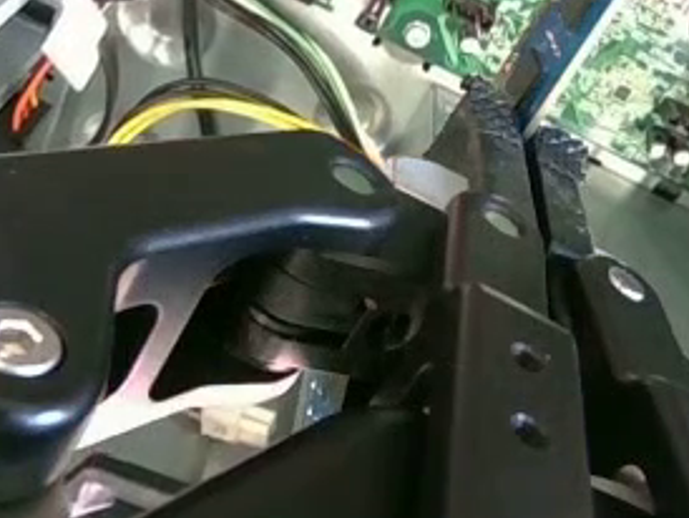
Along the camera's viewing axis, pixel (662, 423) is 92 millimeters out.
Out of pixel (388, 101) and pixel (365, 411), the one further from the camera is pixel (388, 101).
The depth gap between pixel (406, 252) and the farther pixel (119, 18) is 196 millimeters.
